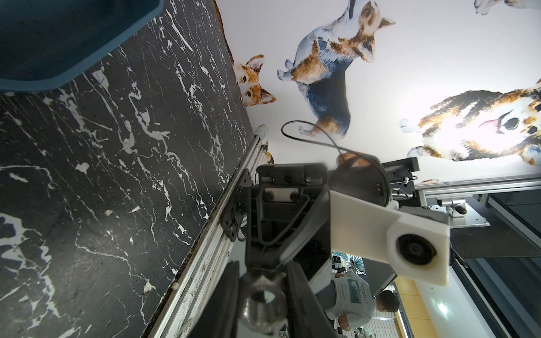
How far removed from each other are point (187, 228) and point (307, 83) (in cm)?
51.1

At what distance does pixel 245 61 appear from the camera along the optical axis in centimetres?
59.3

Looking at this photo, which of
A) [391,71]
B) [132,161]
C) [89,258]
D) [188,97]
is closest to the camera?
[89,258]

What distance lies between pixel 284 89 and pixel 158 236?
52.5 cm

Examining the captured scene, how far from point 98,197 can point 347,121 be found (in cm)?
63.9

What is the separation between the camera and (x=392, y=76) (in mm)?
548

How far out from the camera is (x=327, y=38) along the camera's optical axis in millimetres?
531

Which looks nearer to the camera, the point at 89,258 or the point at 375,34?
the point at 89,258

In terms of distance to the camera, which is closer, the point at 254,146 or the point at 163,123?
the point at 163,123

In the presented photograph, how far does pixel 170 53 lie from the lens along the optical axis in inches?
12.68

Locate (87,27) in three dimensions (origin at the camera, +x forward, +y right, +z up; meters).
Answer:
(0.200, -0.201, 0.146)

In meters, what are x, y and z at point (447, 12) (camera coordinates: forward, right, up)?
(0.464, 0.425, 0.353)

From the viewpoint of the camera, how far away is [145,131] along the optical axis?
258mm

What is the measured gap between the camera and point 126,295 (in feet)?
0.695

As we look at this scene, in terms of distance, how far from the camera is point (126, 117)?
0.234 metres

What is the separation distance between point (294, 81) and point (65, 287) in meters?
0.619

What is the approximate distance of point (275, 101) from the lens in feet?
2.106

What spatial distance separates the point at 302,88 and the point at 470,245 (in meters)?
0.664

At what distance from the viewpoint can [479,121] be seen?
0.564m

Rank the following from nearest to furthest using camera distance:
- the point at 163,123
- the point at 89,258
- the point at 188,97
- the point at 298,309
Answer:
1. the point at 298,309
2. the point at 89,258
3. the point at 163,123
4. the point at 188,97

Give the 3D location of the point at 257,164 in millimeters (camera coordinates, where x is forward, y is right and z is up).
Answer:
(641, -46, 16)

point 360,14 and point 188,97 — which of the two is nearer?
point 188,97

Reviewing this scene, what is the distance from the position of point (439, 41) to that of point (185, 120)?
0.644 m
